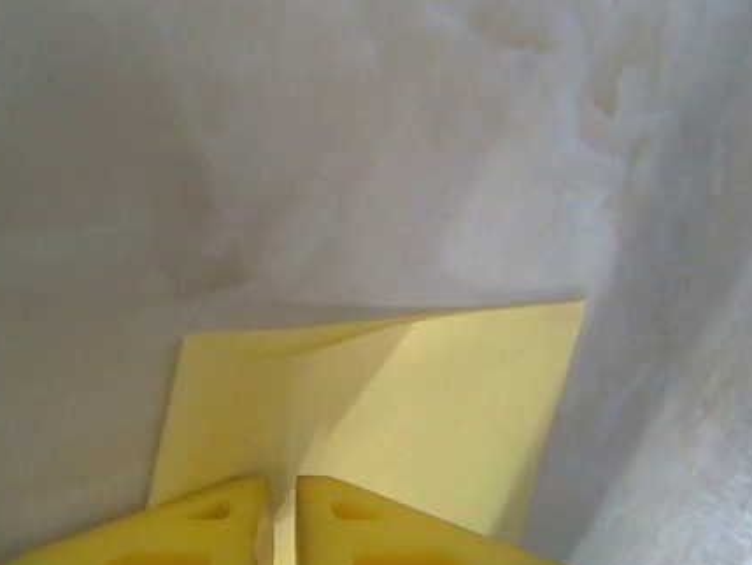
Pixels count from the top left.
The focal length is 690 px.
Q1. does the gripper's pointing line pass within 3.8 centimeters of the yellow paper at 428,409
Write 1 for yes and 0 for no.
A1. 1

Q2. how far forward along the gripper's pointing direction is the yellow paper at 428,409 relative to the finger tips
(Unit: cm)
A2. 2.2 centimeters

